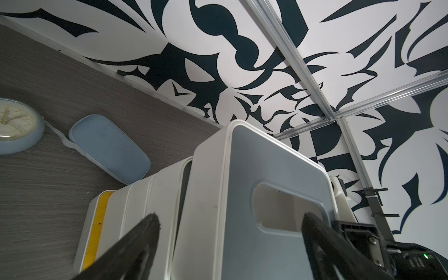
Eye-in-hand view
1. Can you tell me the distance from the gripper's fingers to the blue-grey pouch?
about 38cm
